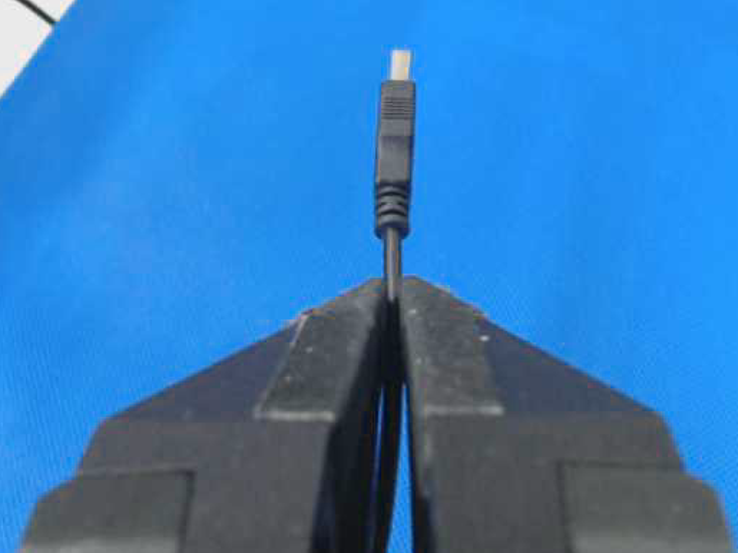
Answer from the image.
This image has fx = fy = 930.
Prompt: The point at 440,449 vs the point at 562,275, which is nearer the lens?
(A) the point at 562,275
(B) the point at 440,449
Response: (B) the point at 440,449

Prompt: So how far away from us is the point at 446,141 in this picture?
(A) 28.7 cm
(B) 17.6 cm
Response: (A) 28.7 cm

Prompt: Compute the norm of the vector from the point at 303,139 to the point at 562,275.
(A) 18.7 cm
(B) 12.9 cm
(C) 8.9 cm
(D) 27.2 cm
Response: (C) 8.9 cm

